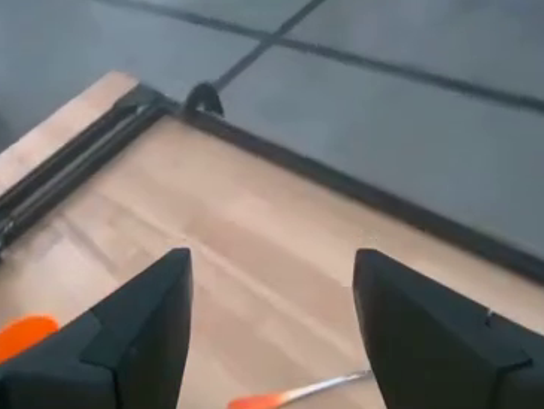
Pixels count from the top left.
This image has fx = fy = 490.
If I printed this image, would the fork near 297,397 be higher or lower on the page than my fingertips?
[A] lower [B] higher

A

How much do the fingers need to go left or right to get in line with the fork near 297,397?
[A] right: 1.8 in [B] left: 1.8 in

A

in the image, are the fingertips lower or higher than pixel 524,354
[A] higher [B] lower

A

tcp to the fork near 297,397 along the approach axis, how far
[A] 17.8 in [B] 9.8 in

B

